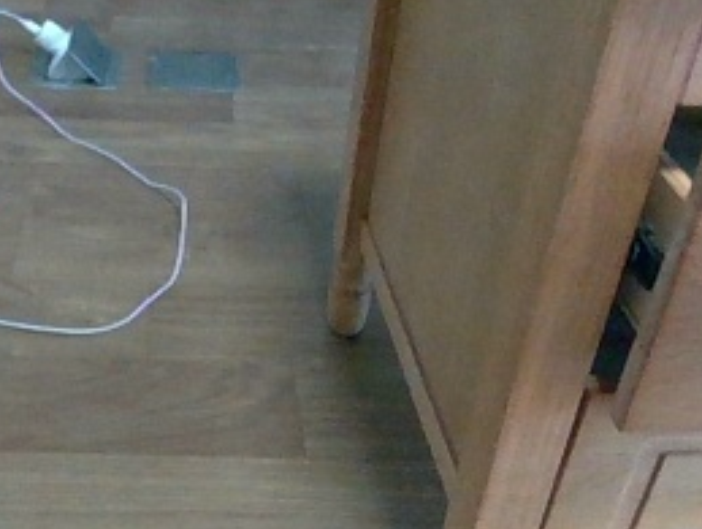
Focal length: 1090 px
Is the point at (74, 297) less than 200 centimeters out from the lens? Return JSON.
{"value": true}

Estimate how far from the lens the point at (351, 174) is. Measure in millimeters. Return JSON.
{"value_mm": 930}

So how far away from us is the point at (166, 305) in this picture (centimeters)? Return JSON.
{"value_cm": 103.2}

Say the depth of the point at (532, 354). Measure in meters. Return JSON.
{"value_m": 0.540}

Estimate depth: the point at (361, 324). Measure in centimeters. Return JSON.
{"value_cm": 102.8}

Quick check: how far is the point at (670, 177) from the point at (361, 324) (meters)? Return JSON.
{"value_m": 0.557}

